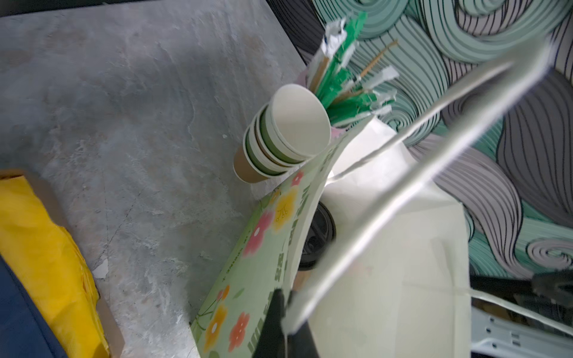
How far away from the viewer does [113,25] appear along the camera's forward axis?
0.314m

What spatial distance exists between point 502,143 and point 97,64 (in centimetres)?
76.9

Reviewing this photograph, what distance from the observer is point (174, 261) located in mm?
286

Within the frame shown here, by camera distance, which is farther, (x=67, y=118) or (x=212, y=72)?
(x=212, y=72)

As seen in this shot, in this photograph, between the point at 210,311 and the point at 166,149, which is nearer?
the point at 210,311

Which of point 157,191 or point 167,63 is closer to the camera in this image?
point 157,191

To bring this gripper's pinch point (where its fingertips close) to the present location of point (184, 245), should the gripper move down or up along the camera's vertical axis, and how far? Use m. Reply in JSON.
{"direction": "down", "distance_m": 0.034}

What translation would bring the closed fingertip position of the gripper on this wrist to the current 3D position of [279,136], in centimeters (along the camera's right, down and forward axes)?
(-0.2, -9.8, 12.3)

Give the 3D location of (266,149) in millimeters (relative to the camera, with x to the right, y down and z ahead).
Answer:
(-19, -40, 244)

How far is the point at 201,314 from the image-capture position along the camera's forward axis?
0.841 ft

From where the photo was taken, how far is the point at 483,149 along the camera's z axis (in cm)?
46.5

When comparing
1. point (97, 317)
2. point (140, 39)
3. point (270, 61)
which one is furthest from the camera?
point (270, 61)

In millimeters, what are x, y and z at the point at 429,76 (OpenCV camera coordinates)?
(334, -229, 454)

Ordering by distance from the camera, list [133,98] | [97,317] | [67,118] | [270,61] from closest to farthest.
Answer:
[97,317] → [67,118] → [133,98] → [270,61]

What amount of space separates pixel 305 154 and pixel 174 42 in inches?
12.90

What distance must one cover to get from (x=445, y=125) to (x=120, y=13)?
2.255ft

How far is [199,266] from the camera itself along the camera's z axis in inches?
11.84

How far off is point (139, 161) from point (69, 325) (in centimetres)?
18.7

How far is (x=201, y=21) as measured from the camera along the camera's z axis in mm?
398

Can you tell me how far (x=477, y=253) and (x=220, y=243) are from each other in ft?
2.435

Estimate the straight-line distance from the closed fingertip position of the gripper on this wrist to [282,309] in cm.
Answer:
1.6

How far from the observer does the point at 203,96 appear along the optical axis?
365 millimetres

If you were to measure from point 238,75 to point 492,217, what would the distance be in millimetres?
713

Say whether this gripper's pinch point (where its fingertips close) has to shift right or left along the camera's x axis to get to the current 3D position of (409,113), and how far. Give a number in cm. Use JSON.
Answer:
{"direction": "right", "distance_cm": 32.9}

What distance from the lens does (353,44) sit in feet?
0.925

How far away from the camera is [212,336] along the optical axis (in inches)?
6.94

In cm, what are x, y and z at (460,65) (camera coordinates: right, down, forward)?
(36.8, -23.1, 41.5)
